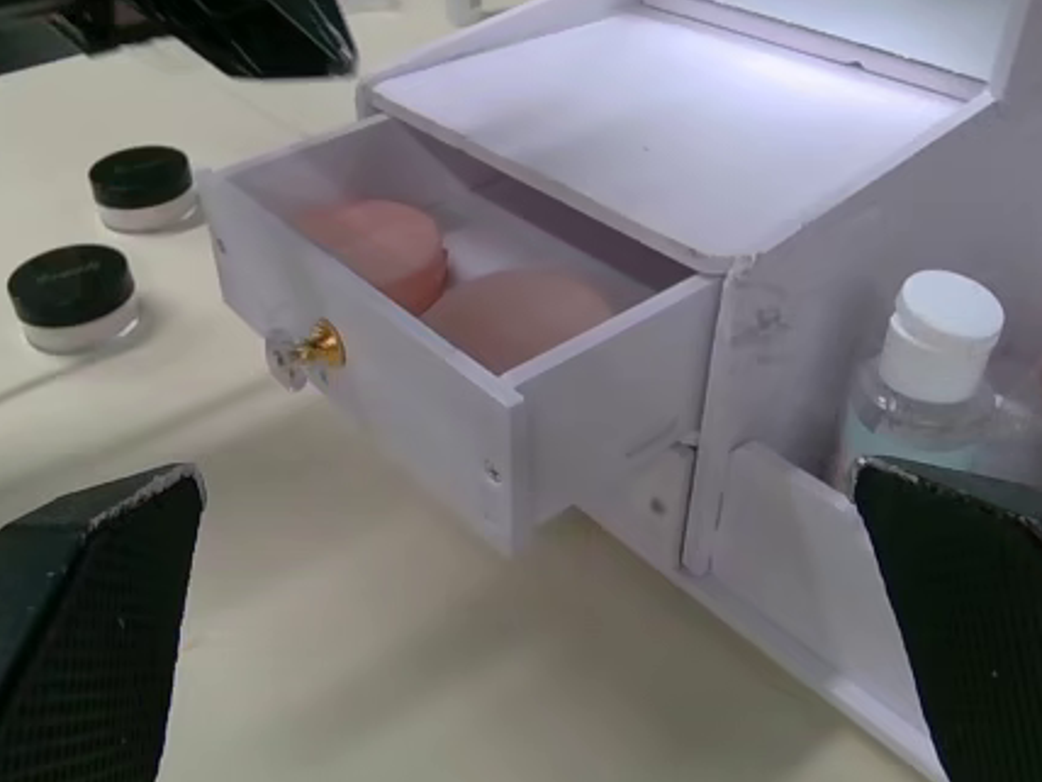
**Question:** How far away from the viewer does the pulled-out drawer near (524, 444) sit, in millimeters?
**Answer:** Around 207 millimeters

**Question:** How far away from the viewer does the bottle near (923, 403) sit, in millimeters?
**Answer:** Around 225 millimeters

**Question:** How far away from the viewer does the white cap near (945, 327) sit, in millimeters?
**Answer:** Around 216 millimeters

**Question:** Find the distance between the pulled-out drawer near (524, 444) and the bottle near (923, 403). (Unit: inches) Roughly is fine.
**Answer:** Around 4 inches

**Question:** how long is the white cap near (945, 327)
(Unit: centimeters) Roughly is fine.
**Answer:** Around 3 centimeters

